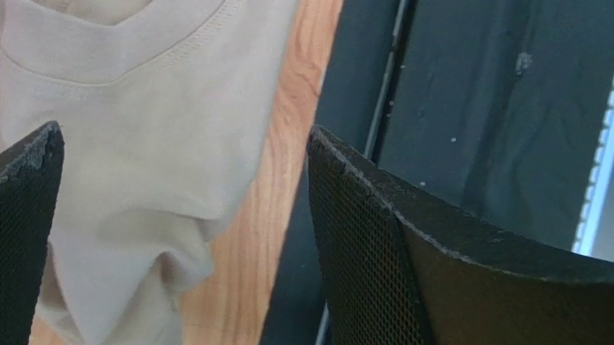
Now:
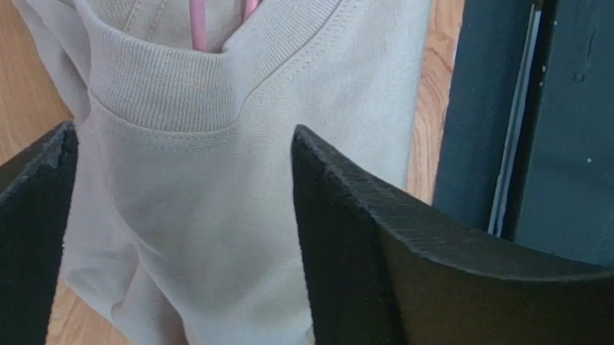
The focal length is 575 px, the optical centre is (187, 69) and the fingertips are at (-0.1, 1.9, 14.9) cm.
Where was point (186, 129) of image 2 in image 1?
[74, 80]
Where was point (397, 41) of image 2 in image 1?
[258, 46]
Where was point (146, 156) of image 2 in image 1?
[37, 97]
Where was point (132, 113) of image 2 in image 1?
[30, 62]
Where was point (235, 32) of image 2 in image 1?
[129, 17]
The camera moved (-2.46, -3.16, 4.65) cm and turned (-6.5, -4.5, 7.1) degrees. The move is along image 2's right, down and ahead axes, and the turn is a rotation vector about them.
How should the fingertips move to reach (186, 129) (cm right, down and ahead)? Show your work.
In image 1: (74, 80)
Lens distortion: small
Corrected for the turn = (74, 80) rotated by (6.5, 4.5, -7.1) degrees = (118, 26)
Shift in y = 26 − 129 = -103 px
Pixels from centre = 26 − 69 = -43 px
Depth = (focal length × move down − pixels from centre × move ahead) / shift = (575 × (-3.16) − (-43) × 4.65) / (-103) = (-1817 − (-199.95)) / (-103) = -1617.05 / (-103) = 15.7 cm
Right of the camera = (x − centre x) × depth / focal length = (186 − 187) × 15.7 / 575 = 0.0 cm
Down from the camera = (y − centre y) × depth / focal length = (129 − 69) × 15.7 / 575 = 1.6 cm
From the fingertips = (right, down, depth) − fingertips = (0.0, 1.6, 15.7) − (-0.1, 1.9, 14.9) = (0.1, -0.3, 0.8) cm
If I closed now, would that point be between the fingertips? maybe
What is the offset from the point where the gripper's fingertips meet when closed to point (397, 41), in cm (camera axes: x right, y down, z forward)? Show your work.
In image 1: (258, 46)
Lens distortion: small
Corrected for the turn = (258, 46) rotated by (6.5, 4.5, -7.1) degrees = (298, -32)
Shift in x = 298 − 397 = -99 px
Pixels from centre = 298 − 187 = 111 px
Depth = (focal length × move right − pixels from centre × move ahead) / shift = (575 × (-2.46) − 111 × 4.65) / (-99) = (-1414.5 − 516.15) / (-99) = -1930.65 / (-99) = 19.5 cm
Right of the camera = (x − centre x) × depth / focal length = (397 − 187) × 19.5 / 575 = 7.1 cm
Down from the camera = (y − centre y) × depth / focal length = (41 − 69) × 19.5 / 575 = -0.9 cm
From the fingertips = (right, down, depth) − fingertips = (7.1, -0.9, 19.5) − (-0.1, 1.9, 14.9) = (7.2, -2.8, 4.6) cm
If I closed now, would that point be between the fingertips? no
